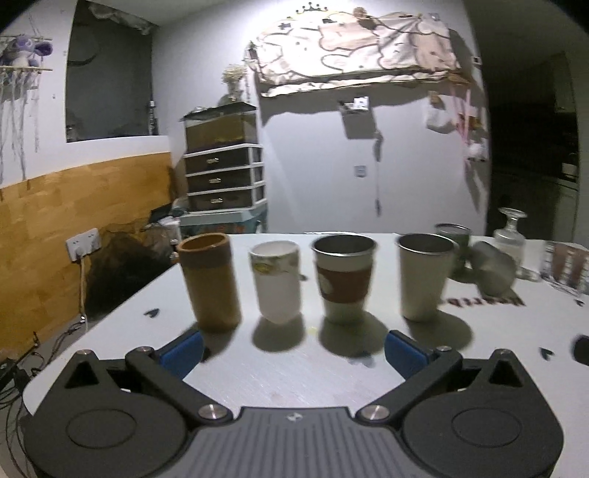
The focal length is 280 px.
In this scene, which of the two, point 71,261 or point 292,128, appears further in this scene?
point 292,128

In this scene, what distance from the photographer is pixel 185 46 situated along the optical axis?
43.26 inches

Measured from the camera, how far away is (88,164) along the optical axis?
2.761 ft

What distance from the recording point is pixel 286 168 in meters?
1.297

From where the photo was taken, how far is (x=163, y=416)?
0.177ft

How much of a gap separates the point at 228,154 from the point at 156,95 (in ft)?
2.514

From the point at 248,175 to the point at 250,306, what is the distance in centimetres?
85.4

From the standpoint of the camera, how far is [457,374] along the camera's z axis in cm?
8.0

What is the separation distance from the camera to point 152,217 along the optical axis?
1244 mm

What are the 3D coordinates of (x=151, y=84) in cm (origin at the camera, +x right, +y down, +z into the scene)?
(-87.5, -112.3, 121.7)

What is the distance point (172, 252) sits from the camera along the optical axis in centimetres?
114.2

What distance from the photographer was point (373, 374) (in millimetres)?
268

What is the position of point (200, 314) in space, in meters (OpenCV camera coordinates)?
(-0.129, 0.064, 0.356)

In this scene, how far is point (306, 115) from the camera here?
1.164m

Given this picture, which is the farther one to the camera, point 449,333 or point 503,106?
point 503,106

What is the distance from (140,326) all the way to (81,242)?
0.775 meters

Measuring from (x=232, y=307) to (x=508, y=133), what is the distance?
3.262 metres

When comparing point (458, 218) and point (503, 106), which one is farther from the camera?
point (503, 106)

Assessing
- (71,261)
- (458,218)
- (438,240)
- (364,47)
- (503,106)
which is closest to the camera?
(438,240)

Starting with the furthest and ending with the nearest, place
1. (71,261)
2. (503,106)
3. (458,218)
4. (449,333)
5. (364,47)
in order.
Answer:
(503,106) → (458,218) → (364,47) → (71,261) → (449,333)

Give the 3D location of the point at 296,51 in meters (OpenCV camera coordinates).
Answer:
(0.009, -1.040, 1.010)

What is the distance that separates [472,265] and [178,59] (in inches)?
67.89

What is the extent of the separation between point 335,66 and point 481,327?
1226 mm
